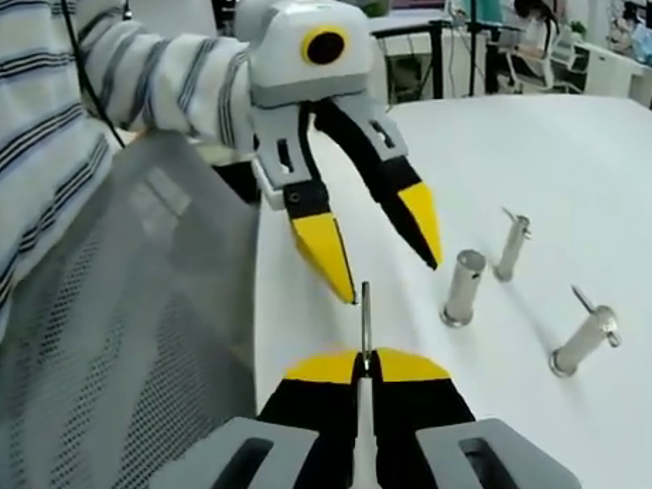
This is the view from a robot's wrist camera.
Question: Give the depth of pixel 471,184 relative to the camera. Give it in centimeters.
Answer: around 32.8cm

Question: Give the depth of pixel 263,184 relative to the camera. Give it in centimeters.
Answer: around 15.9cm

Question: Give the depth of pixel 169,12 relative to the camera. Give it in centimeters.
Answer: around 268.5cm

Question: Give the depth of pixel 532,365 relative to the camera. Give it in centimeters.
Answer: around 16.6cm

